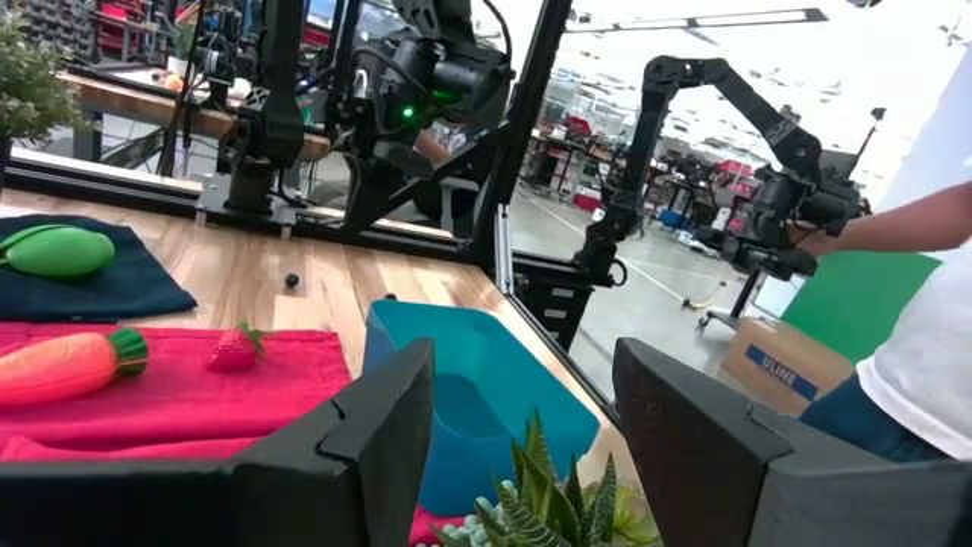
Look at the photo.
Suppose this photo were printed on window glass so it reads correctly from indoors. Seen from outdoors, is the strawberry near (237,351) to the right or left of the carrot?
Left
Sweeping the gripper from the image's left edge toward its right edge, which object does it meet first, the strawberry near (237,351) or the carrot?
The carrot
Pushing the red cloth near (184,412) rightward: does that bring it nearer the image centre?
Yes
